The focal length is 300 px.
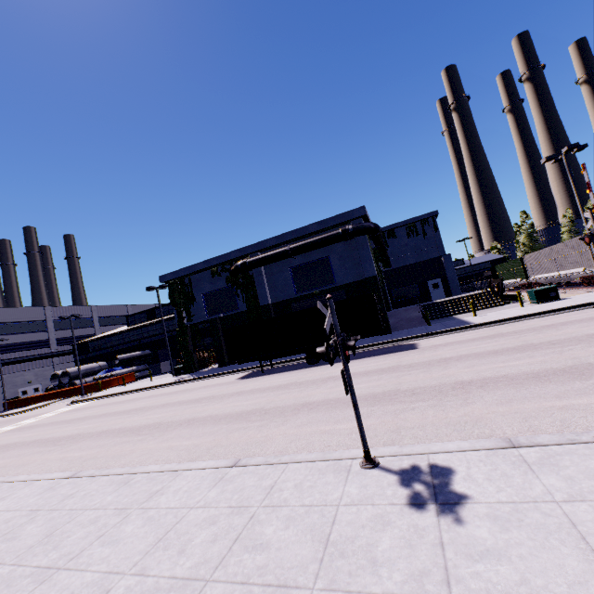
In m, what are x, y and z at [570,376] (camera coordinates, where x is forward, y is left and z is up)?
(7.41, -6.82, -1.98)

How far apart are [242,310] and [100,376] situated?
25.6 m

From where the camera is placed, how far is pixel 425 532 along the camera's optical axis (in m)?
3.28

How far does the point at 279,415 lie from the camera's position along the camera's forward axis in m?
9.82

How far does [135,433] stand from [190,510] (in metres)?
8.74

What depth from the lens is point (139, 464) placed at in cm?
827

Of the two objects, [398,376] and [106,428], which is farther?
[106,428]

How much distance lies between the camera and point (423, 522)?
3.42 metres

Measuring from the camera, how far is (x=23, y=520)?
19.3ft

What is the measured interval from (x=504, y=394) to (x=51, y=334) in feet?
208

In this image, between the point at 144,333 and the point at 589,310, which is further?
the point at 144,333

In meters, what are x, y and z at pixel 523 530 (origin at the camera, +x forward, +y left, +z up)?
(3.02, -2.30, -2.37)

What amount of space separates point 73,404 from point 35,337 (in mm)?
27748

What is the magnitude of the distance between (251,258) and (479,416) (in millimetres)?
23136

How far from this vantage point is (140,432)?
1180 centimetres

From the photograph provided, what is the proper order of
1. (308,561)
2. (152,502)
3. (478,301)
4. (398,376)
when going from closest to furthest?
(308,561), (152,502), (398,376), (478,301)

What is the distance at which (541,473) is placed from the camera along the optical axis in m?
3.78

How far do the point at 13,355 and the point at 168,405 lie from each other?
150 ft

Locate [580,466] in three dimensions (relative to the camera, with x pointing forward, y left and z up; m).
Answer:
(3.75, -3.58, -2.14)

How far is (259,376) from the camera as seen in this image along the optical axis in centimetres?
1948

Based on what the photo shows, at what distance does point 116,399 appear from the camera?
25.2 meters

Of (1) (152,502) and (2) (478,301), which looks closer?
(1) (152,502)

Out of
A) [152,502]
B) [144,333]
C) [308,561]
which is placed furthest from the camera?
[144,333]
